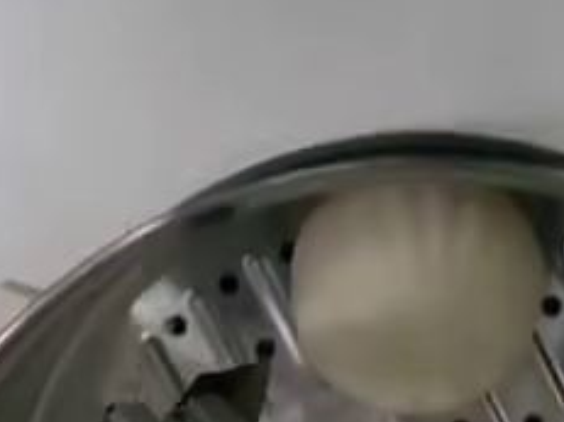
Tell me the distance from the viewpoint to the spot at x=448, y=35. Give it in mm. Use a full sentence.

The distance from the camera to the spot at x=448, y=35 is 398 millimetres.

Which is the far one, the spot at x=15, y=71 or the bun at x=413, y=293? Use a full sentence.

Ranking the spot at x=15, y=71 and the bun at x=413, y=293 by depth, the farther comes out as the spot at x=15, y=71.

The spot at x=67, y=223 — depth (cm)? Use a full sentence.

The estimated depth of the spot at x=67, y=223 from the camera is 43.7 centimetres.

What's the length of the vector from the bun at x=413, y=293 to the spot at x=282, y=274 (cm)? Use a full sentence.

The bun at x=413, y=293 and the spot at x=282, y=274 sit about 6.4 centimetres from each other.

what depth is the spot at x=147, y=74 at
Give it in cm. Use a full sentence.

In this image, the depth of the spot at x=147, y=74 is roughly 42.0 centimetres.

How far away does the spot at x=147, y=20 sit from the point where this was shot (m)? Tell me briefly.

The depth of the spot at x=147, y=20 is 0.416 metres.

